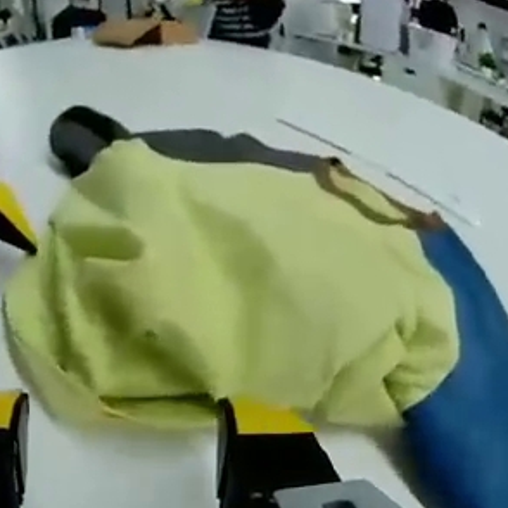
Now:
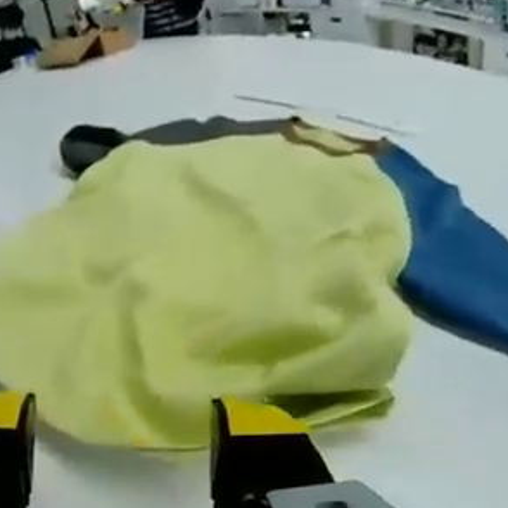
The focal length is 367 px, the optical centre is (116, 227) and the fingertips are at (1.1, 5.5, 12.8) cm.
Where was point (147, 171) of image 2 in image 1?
[145, 183]
